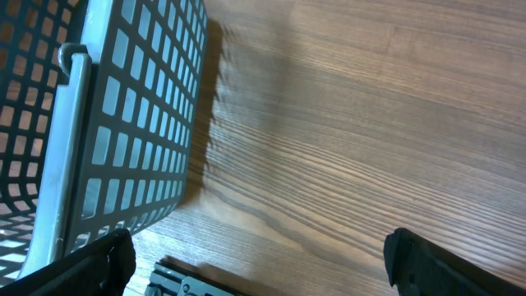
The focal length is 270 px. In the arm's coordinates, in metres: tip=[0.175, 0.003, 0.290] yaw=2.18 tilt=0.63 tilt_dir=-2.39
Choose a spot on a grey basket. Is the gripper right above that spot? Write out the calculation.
Grey basket: pixel (110, 175)
Where the gripper would land: (284, 204)
Offset right in the image ≈ -0.125 m
Offset up in the image ≈ 0.030 m
Image right, in the arm's axes = (cos(yaw), sin(yaw)) = (cos(2.18), sin(2.18)) = (-0.572, 0.820)
Image up, in the arm's axes = (-sin(yaw), cos(yaw)) = (-0.820, -0.572)
Move = offset right × image right + offset up × image up = -0.125 × (-0.572, 0.820) + 0.030 × (-0.820, -0.572) = (0.047, -0.120) m
Goal = tip + move = (0.175, 0.003) + (0.047, -0.120) = (0.222, -0.117) m
Length of the move = √(0.047² + (-0.120)²) = 0.129 m
Lined up (within 0.02 m)? 0.129 ≥ 0.02, so no
